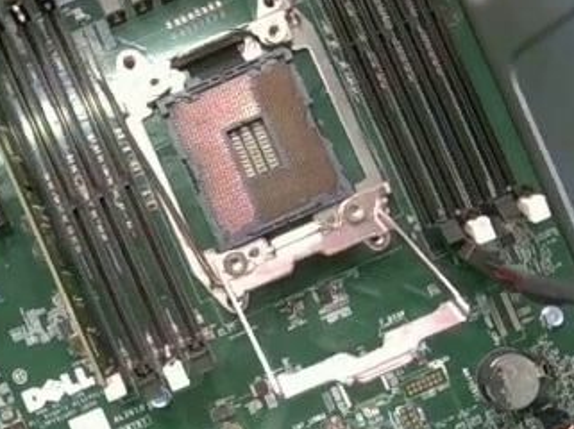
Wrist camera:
- With the square CPU socket as the goal, is the required motion of the dark green circuit-patterned motherboard at (x=99, y=197) to the left or to the right in the image?
- right
- Can you tell me if the square CPU socket is narrow enough for a gripper that opens to 0.03 m?
- no
